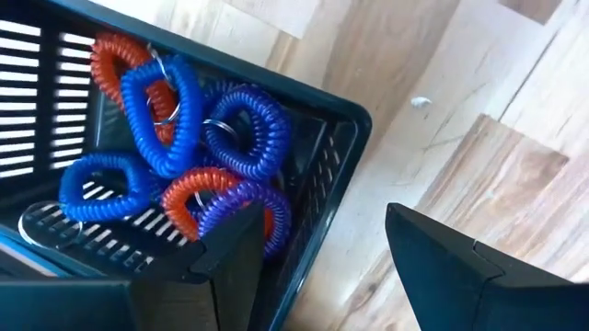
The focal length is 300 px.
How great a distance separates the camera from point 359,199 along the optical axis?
6.18 inches

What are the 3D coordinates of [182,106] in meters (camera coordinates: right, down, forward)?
(-0.051, -0.027, 0.132)

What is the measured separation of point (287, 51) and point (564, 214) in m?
0.152

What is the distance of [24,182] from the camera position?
0.153 metres

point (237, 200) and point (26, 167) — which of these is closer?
point (237, 200)

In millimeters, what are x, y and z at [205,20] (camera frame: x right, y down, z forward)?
(-45, -73, 147)

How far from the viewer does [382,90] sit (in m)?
0.140

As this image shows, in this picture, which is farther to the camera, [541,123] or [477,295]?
[541,123]

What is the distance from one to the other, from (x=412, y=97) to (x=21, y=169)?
0.197 metres

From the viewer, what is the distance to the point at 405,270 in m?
0.090

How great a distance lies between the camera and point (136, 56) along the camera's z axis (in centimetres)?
14.8

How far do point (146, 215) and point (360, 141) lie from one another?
13.6cm

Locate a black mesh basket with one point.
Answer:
(342, 118)

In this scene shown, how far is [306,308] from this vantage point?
18.3cm

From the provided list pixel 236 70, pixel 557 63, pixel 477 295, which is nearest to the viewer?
pixel 477 295

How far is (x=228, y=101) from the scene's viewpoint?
13.4cm

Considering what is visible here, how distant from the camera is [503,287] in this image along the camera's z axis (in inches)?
2.12

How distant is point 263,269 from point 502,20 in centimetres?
15.2
